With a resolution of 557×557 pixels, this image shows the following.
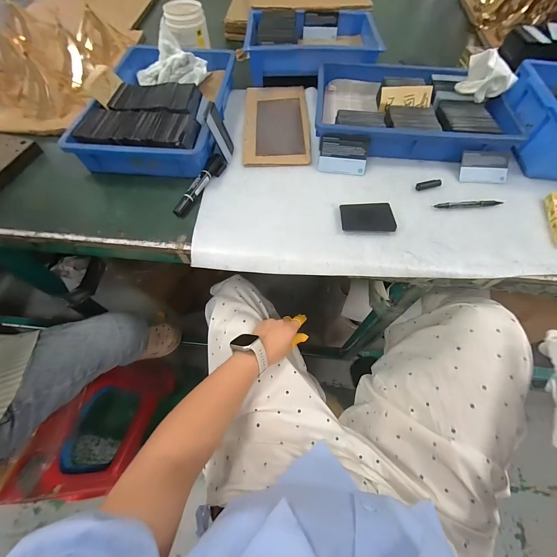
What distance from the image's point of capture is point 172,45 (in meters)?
0.578

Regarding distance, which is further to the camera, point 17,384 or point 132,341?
point 132,341

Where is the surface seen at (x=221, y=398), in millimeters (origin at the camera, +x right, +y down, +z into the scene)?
(-76, 162, 359)

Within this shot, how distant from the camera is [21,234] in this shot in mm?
424

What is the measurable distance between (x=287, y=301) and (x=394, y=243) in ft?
2.548

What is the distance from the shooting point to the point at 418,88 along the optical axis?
49.2 cm

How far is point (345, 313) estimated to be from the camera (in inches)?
32.40

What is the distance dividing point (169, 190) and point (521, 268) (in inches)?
23.03

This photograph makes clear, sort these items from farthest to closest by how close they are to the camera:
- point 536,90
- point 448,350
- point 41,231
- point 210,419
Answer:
1. point 536,90
2. point 41,231
3. point 448,350
4. point 210,419

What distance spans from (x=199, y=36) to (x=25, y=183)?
1.643ft

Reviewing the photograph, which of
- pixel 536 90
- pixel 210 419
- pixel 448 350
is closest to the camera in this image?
pixel 210 419

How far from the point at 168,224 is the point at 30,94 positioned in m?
0.434

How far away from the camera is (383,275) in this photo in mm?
409

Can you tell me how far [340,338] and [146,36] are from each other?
108.5 cm

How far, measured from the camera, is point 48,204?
47.4 centimetres

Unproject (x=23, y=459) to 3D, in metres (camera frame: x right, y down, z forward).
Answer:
(-0.488, 0.346, 0.509)

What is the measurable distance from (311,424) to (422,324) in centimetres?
26.8

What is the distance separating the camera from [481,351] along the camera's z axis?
1.176ft

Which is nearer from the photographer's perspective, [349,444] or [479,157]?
[349,444]

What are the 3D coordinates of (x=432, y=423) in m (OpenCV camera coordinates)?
(0.207, 0.195, 0.359)

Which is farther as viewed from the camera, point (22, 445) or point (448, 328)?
point (22, 445)

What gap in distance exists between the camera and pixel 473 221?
44.5 cm

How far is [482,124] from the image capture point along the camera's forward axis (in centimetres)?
48.5
